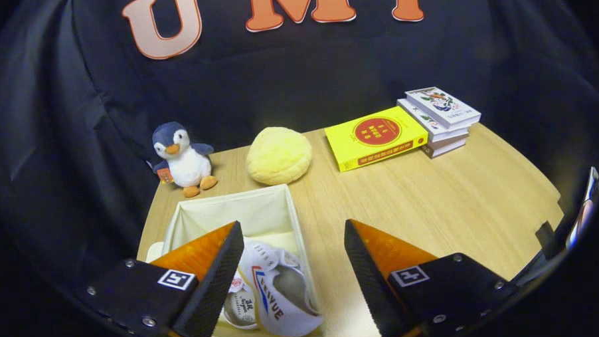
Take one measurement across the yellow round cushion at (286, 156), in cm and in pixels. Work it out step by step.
Real size ≈ 15.8 cm
Edges: (246, 156), (312, 156)
Size in pixels = 312 - 246 = 66 px
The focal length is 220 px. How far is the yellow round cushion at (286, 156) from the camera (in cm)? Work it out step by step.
Distance from the camera = focal length × real size / size in pixels = 220 × 15.8 / 66 = 52.7 cm
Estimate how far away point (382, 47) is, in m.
0.663
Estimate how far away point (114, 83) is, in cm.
61.7
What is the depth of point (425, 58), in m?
0.695
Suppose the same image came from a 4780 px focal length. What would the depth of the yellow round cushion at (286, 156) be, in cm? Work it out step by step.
Distance from the camera = focal length × real size / size in pixels = 4780 × 15.8 / 66 = 1144.3 cm
